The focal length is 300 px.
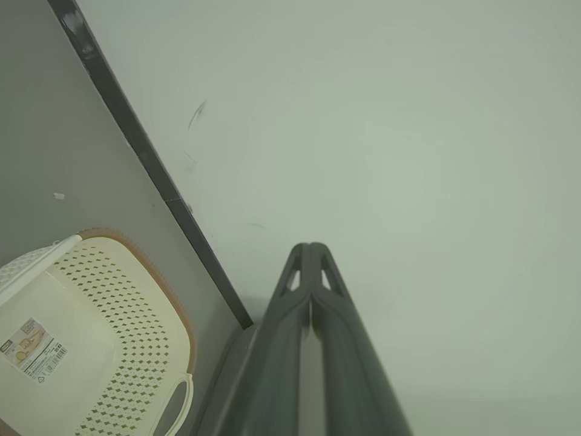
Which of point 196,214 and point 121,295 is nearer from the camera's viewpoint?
point 121,295

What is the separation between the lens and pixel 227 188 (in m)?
0.62

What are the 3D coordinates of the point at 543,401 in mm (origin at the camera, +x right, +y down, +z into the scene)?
(796, 582, 850)

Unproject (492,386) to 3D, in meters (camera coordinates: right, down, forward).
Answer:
(0.617, 0.516, 0.852)

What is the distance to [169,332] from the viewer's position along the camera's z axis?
487 millimetres

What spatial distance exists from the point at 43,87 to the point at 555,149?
2.564 ft

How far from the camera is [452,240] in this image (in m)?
0.58

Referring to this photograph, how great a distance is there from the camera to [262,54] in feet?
1.48

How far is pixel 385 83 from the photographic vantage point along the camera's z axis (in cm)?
43.5

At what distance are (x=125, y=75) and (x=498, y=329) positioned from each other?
3.209ft

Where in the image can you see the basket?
(128,315)

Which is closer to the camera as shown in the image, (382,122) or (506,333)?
(382,122)

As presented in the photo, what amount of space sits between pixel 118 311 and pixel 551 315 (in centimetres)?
89.2

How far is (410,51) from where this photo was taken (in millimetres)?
401

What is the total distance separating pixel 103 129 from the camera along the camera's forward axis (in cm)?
52.3

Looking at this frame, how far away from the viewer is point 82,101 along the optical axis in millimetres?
490

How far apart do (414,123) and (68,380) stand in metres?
0.64

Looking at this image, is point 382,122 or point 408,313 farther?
point 408,313
